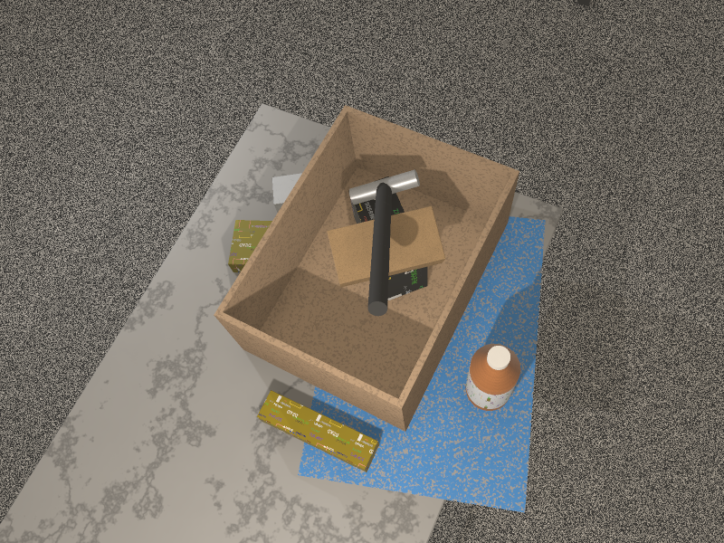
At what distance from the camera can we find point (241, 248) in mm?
1164

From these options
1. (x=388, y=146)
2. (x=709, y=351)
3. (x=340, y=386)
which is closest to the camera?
(x=340, y=386)

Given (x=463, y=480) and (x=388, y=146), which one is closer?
(x=463, y=480)

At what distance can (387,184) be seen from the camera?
1.069 meters

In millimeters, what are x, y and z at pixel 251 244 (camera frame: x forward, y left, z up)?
(1165, 190, 46)

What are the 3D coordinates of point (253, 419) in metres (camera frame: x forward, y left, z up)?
(1.080, 0.172, -0.235)

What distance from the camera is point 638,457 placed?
1.631 metres

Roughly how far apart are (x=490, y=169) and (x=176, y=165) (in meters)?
1.311

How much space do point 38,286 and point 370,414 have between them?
1.317 metres

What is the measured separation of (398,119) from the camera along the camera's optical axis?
208.0cm

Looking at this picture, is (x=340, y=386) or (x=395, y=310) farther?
(x=395, y=310)

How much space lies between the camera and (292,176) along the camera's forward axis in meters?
1.190

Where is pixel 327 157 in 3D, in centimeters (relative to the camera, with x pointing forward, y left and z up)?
(109.6, 5.6, 18.3)

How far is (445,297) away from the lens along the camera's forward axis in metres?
1.130

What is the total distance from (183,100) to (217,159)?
26.5cm

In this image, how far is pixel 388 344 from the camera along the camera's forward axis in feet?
3.630

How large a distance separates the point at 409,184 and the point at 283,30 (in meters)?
1.414

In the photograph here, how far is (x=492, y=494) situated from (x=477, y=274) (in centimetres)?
33.2

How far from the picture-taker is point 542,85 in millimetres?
2083

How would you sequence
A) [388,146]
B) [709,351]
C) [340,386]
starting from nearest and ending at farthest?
[340,386] → [388,146] → [709,351]

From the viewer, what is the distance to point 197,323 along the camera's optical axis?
45.46 inches

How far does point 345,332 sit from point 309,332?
0.059m
